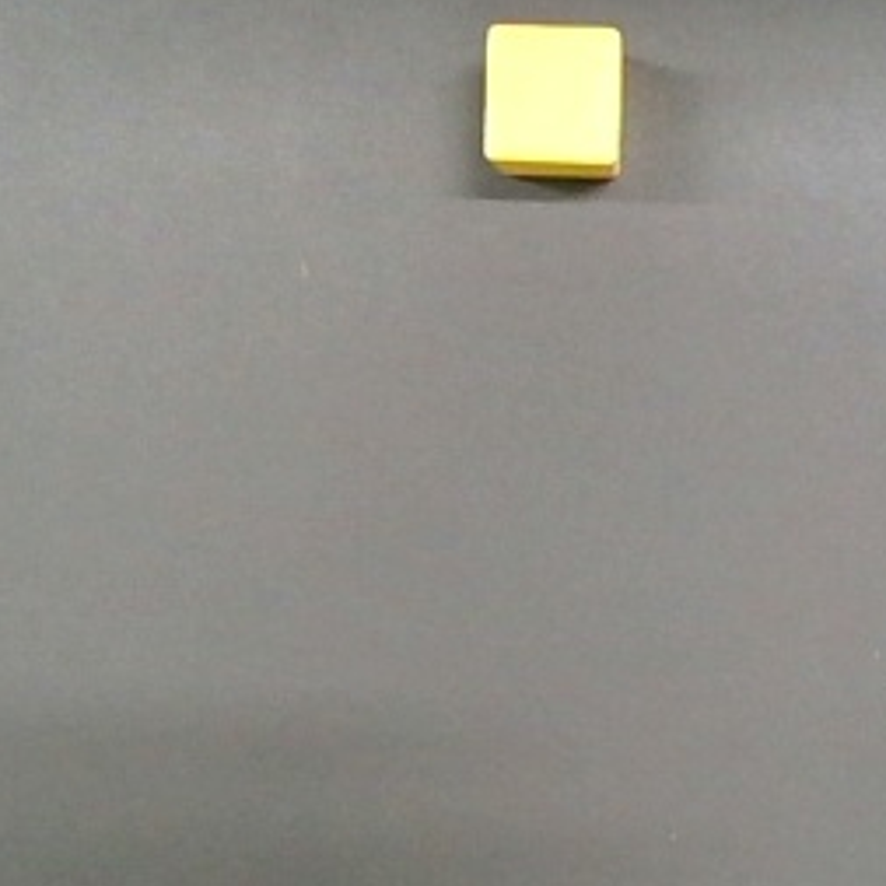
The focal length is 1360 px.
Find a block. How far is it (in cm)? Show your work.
Location: (548, 96)
Endpoints: (481, 103), (625, 103)
Size in pixels = 625 - 481 = 144 px
Actual size ~ 5.4 cm
Depth = focal length * actual size / size in pixels = 1360 * 5.4 / 144 = 51.0 cm
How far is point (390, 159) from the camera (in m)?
0.558
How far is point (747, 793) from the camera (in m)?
0.589
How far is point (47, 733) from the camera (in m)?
0.601
